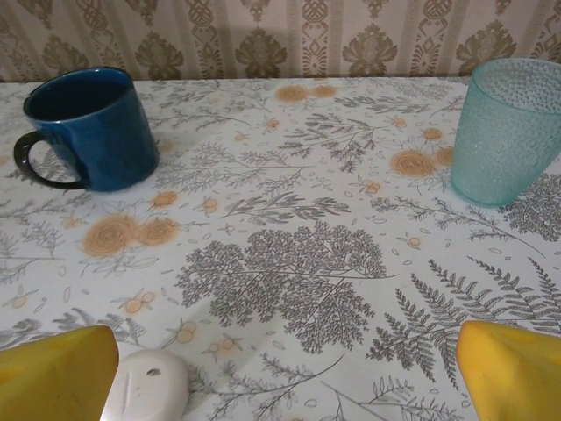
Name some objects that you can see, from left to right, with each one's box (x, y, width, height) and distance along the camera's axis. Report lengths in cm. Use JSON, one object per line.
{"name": "blue ceramic mug", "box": [14, 67, 145, 125], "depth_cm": 26.6}
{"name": "white round plastic device", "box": [101, 350, 87, 71], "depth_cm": 18.9}
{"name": "teal textured glass", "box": [451, 58, 110, 149], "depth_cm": 22.7}

